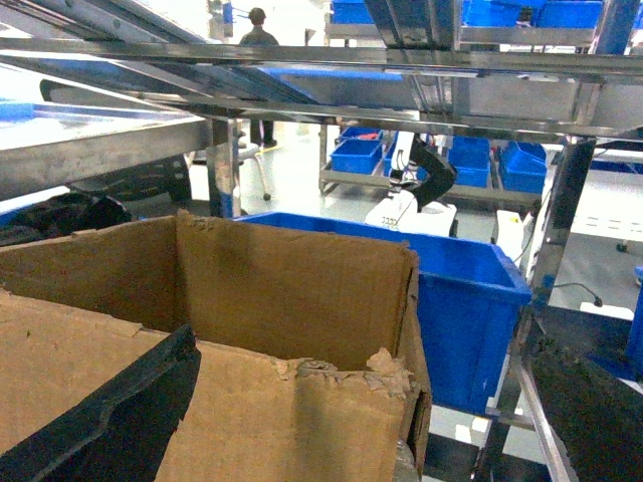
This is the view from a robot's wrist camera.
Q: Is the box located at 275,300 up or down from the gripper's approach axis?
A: down
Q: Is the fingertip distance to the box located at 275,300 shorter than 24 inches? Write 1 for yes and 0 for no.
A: 1
